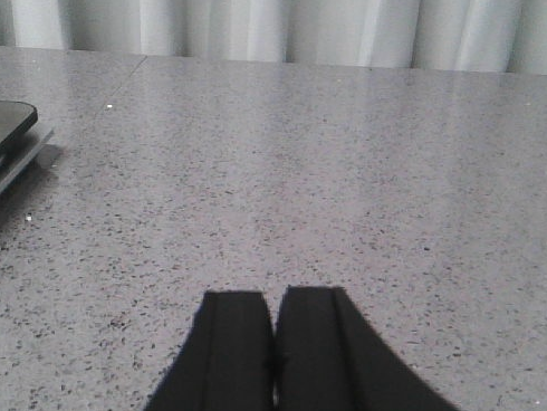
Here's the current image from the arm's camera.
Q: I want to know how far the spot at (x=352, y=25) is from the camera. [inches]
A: About 26.2 in from the camera.
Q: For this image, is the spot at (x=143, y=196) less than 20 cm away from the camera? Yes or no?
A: No.
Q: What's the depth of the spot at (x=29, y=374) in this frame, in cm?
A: Maybe 21.3 cm.
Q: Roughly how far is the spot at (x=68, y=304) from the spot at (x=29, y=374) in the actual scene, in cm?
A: It's about 4.2 cm.
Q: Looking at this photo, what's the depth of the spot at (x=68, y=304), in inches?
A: The spot at (x=68, y=304) sits about 9.9 in away.
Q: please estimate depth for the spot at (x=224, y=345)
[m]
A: 0.088 m or so.
